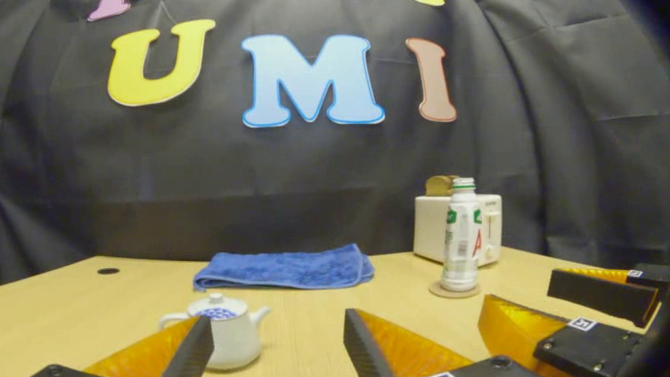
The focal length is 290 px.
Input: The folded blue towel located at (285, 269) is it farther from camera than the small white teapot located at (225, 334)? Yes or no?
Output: Yes.
